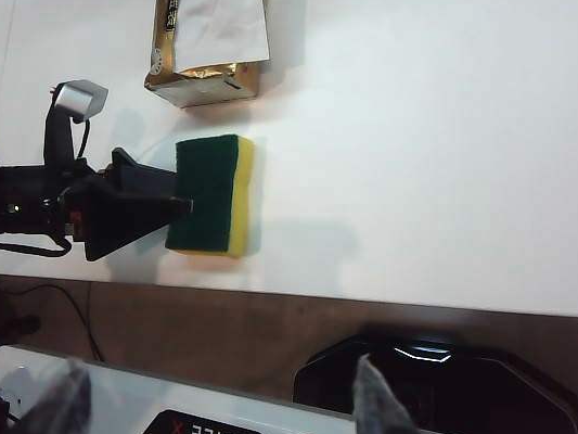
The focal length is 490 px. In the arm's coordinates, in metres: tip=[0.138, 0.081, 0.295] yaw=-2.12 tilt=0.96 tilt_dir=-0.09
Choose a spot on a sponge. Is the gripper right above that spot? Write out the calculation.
Sponge: pixel (210, 194)
Going straight down, the gripper lands at: (564, 328)
Gap right in the picture ~ -0.208 m
Gap up in the picture ~ 0.111 m
Picture right, in the arm's axes = (cos(yaw), sin(yaw)) = (cos(-2.12), sin(-2.12)) = (-0.522, -0.853)
Picture up, in the arm's axes = (-sin(yaw), cos(yaw)) = (0.853, -0.522)
Move = gap right * picture right + gap up * picture up = -0.208 * (-0.522, -0.853) + 0.111 * (0.853, -0.522) = (0.203, 0.119) m
Target = tip + move = (0.138, 0.081) + (0.203, 0.119) = (0.341, 0.200) m
Distance to move = sqrt(0.203**2 + 0.119**2) = 0.235 m
Lined up (within 0.02 m)? 0.235 >= 0.02, so no
